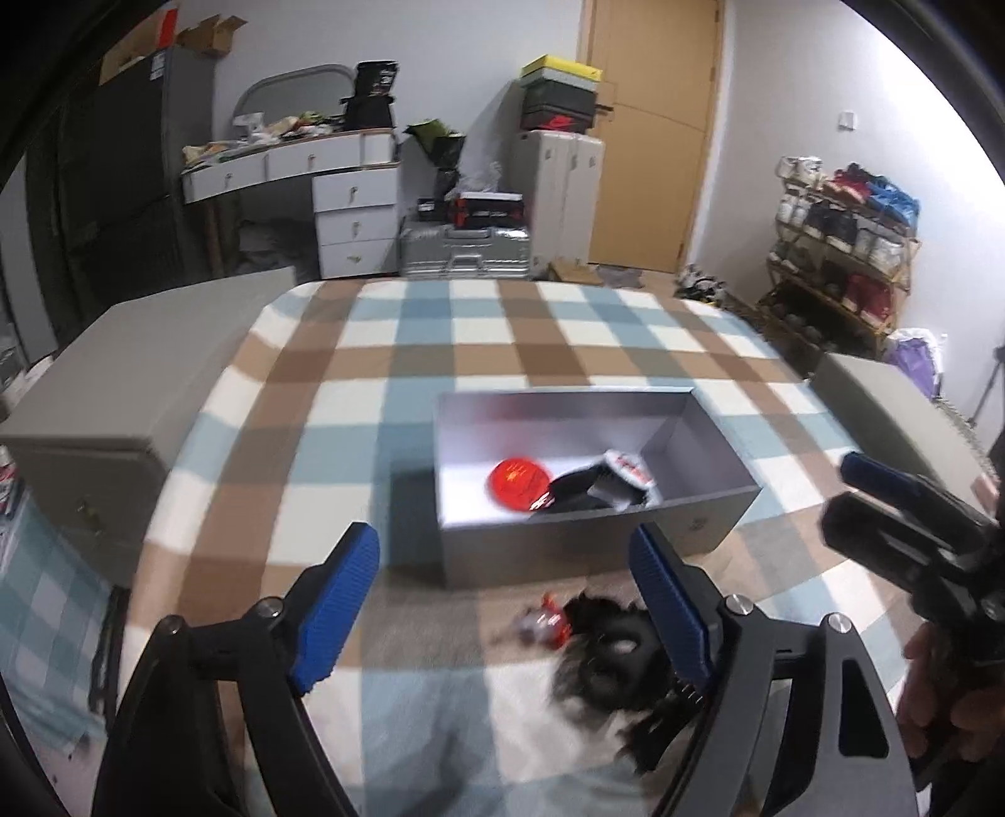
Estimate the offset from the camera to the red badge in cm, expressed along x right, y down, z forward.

(1.0, 3.4, 25.3)

